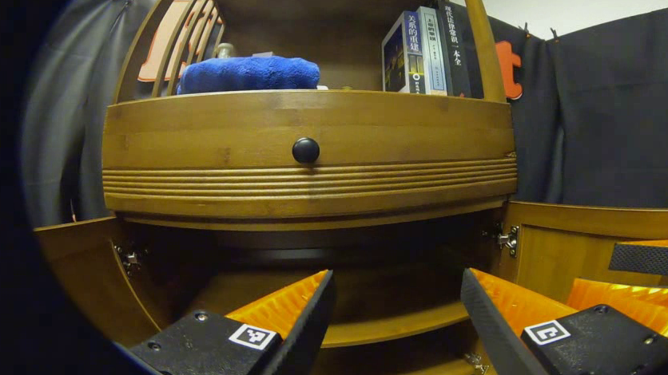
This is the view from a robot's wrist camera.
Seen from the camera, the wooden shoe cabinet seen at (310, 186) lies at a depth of 23.7 cm.
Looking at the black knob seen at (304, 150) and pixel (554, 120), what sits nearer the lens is the black knob seen at (304, 150).
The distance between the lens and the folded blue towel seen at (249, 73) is 24.6 cm.
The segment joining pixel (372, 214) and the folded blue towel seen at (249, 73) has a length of 21.5 cm.
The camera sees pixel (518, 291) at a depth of 8.9 cm.
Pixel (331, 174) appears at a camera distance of 23.7 cm.
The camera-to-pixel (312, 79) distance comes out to 26.0 cm.
